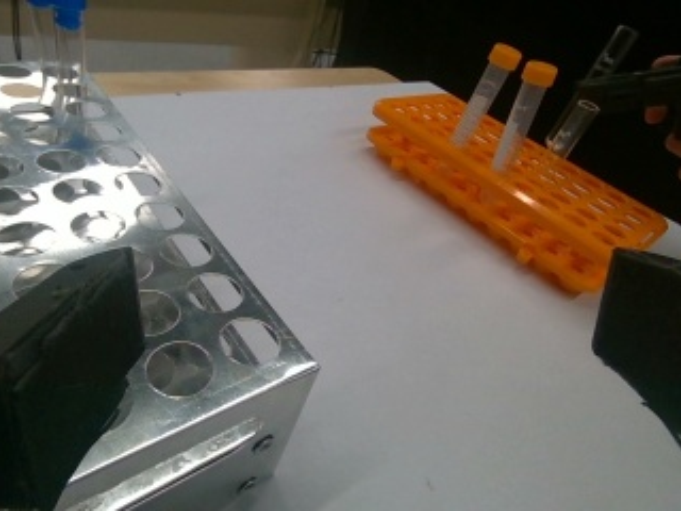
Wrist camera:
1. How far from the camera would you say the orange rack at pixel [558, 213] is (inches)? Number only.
14
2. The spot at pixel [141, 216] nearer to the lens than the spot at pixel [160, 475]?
No
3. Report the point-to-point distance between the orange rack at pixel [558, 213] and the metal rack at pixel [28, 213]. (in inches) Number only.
13
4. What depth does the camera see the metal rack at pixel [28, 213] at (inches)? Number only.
6
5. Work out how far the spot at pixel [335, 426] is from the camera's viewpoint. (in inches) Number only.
8
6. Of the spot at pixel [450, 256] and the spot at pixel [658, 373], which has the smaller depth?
spot at pixel [658, 373]
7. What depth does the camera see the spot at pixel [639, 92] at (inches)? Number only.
14
